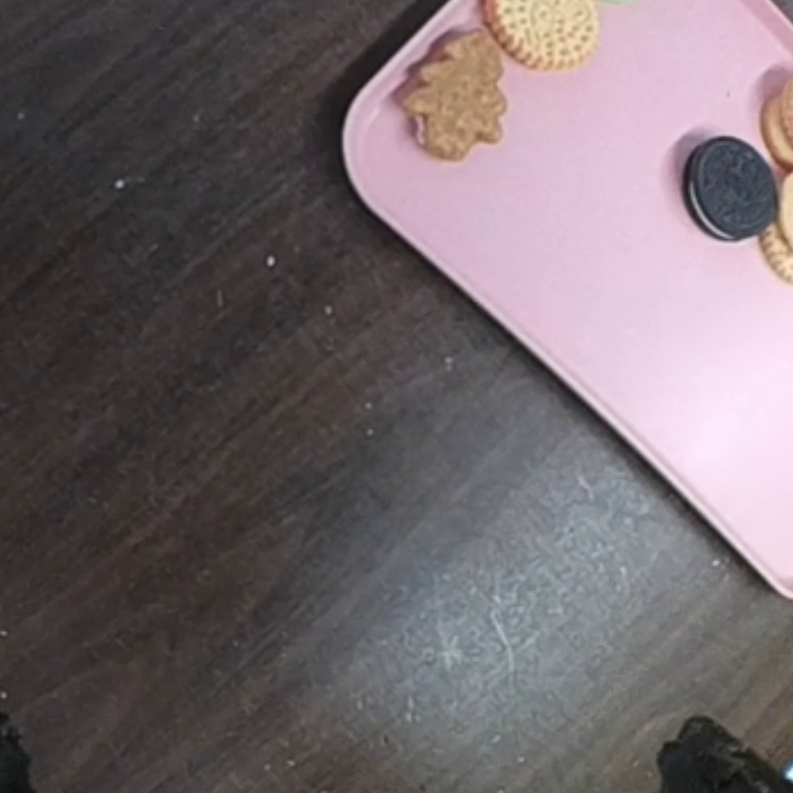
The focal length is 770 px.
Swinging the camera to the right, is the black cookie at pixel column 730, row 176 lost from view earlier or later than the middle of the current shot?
Later.
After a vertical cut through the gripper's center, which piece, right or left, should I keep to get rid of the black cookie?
Left.
